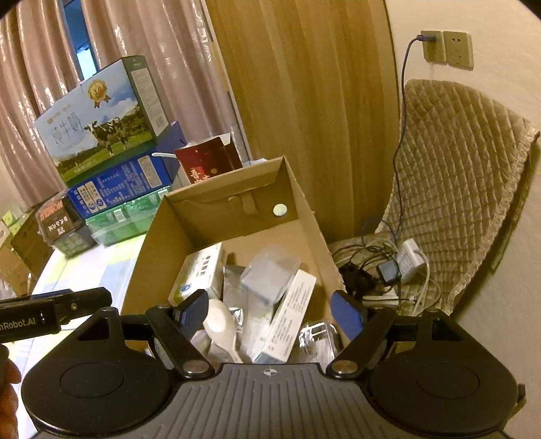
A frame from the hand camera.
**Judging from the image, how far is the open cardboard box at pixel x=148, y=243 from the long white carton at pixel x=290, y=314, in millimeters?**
Roughly 206 millimetres.

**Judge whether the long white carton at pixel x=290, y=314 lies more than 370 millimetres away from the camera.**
No

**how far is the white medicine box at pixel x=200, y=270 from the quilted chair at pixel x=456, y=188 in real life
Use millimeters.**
Best guess: 569 millimetres.

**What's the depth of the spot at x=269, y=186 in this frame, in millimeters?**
I'd estimate 413 millimetres.

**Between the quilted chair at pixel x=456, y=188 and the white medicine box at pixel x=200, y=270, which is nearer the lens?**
the white medicine box

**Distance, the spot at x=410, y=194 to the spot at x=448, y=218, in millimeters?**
My estimate is 174 millimetres.

